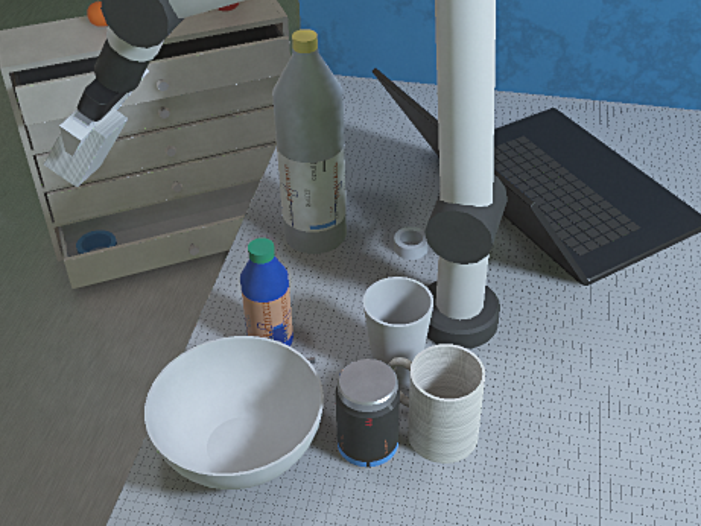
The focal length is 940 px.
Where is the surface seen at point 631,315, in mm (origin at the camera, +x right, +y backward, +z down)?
(361, -1200, 67)

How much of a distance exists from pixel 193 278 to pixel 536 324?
144.8 cm

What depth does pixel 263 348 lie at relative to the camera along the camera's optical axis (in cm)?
108.1

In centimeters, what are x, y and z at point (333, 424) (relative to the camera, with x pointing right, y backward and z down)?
(-1.9, -108.1, 18.5)

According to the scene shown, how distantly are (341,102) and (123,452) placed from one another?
120.2 centimetres

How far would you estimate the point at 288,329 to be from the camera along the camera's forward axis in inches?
45.28

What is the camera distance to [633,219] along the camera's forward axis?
4.338 ft

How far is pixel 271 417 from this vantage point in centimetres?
108.2

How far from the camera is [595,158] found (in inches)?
56.31

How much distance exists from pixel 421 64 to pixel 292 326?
1.996 feet

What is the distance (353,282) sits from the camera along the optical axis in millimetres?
1255

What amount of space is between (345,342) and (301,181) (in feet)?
0.71

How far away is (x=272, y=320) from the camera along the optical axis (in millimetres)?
1121

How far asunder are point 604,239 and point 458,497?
0.47m

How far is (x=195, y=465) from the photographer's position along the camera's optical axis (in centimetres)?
102.9

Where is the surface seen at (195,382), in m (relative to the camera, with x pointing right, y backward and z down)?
(-0.176, -1.079, 0.135)

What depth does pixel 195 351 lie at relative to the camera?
1067mm
